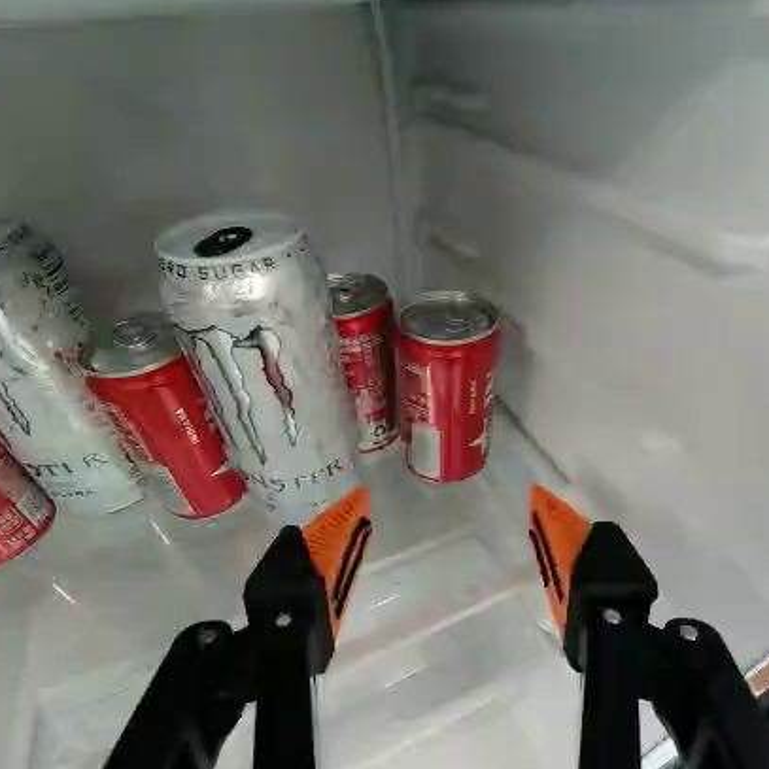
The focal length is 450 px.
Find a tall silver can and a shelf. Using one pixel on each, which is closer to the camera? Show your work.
Tall silver can: pixel (263, 371), depth ≈ 18.5 cm
Shelf: pixel (422, 681), depth ≈ 36.9 cm
Comparison: 18.5 < 36.9
Answer: tall silver can
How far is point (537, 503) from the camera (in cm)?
18.0
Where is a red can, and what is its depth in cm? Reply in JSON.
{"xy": [450, 386], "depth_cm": 23.3}
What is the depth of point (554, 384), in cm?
26.8
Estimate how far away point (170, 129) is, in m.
0.283
